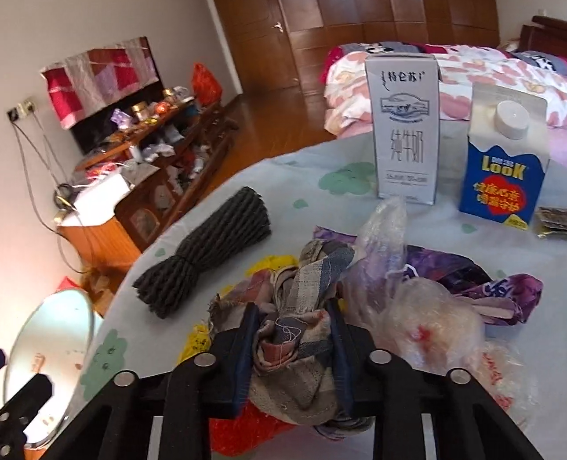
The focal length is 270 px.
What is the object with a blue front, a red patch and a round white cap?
It is a drink carton with LOOK printed on it.
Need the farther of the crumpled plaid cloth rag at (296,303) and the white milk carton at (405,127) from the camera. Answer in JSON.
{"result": "white milk carton"}
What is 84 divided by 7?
12
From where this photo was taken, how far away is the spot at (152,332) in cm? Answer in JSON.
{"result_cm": 18.0}
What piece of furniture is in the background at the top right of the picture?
a bed
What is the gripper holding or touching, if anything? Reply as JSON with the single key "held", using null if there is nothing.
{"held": "crumpled plaid cloth"}
